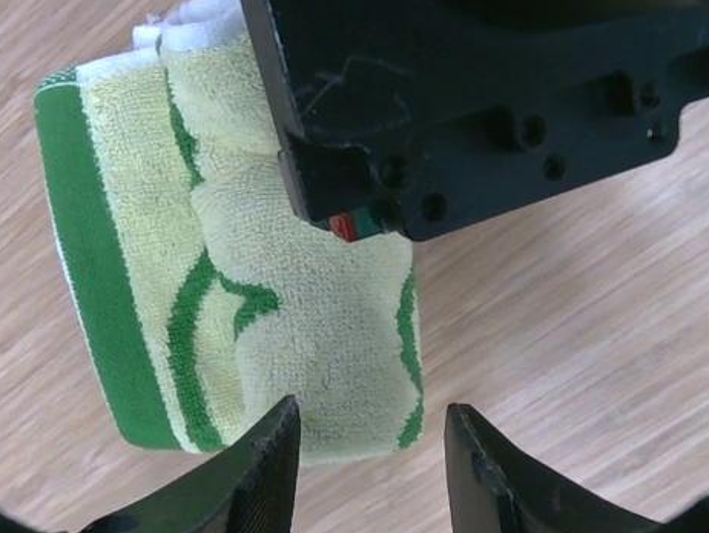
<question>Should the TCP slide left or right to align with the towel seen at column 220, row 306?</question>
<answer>Left</answer>
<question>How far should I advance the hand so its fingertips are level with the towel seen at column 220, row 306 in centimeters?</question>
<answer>4 centimetres</answer>
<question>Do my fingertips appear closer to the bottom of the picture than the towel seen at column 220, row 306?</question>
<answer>Yes</answer>
